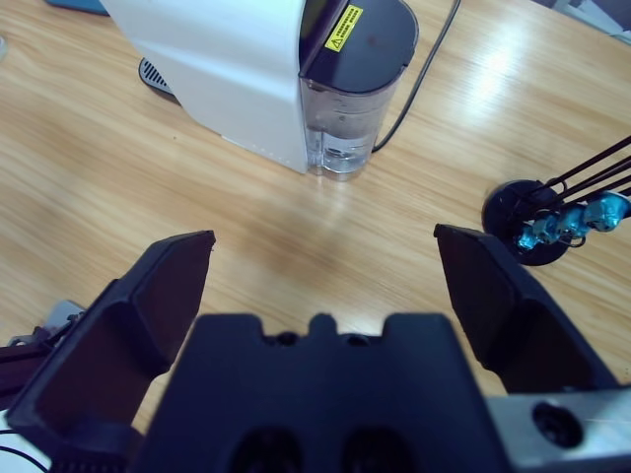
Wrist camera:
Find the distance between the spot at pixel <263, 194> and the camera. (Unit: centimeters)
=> It's roughly 37.8 centimeters from the lens.
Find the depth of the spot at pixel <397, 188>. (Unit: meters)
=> The camera is 0.380 meters from the spot at pixel <397, 188>.
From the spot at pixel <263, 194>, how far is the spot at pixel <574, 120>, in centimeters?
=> My estimate is 44.0 centimeters.
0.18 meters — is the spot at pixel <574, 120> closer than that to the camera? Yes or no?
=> no
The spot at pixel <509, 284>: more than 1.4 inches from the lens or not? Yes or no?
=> yes
